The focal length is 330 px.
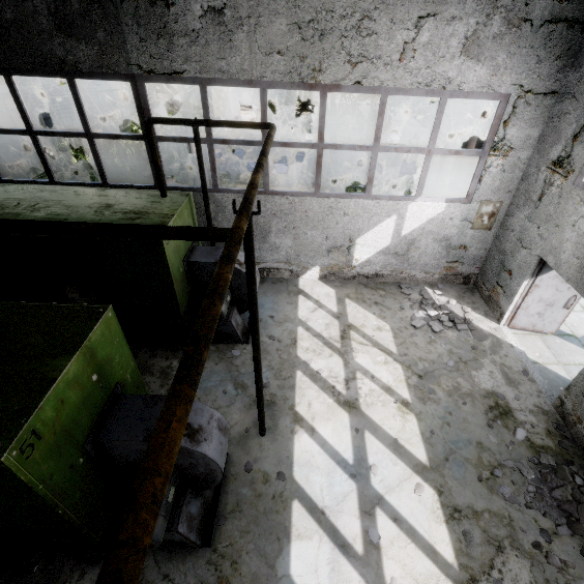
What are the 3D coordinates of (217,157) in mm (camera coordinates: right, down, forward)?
(-4286, -7839, 19616)

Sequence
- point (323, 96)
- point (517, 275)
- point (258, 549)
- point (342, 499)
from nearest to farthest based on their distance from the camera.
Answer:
point (258, 549) < point (342, 499) < point (323, 96) < point (517, 275)

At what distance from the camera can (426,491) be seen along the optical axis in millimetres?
5451

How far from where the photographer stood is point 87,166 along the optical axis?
17.3 metres

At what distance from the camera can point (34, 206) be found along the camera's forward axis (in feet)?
22.3

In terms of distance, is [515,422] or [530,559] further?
[515,422]

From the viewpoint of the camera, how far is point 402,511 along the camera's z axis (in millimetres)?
5226

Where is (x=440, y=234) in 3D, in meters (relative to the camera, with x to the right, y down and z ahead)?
(4.15, -1.60, 9.04)

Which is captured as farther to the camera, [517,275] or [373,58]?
[517,275]

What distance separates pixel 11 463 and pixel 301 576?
12.8 feet

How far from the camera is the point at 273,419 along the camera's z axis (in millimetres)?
6467

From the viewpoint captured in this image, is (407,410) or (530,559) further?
(407,410)

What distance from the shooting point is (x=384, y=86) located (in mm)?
6974

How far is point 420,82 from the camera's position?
6893mm

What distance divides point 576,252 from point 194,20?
8687 millimetres

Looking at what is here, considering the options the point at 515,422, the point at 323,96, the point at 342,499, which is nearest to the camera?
the point at 342,499

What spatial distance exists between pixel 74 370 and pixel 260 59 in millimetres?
6607

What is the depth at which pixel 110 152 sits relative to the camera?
19.7m

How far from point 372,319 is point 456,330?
2.17 m

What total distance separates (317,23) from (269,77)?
1.31 metres

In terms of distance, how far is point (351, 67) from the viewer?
6.81 metres

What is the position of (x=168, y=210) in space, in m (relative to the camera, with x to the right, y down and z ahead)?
(-2.48, -1.64, 6.81)

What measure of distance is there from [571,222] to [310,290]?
6.19m
